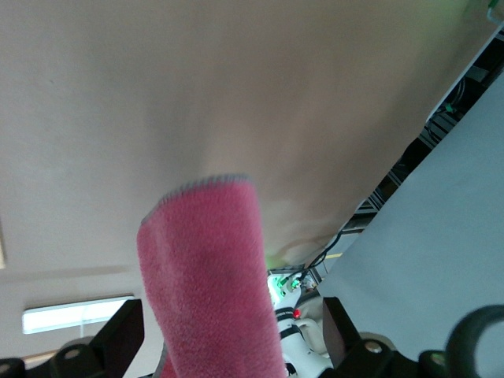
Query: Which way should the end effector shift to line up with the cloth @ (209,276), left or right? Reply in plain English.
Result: My answer: left.
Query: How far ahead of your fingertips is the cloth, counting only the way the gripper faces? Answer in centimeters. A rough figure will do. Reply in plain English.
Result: Roughly 6cm.
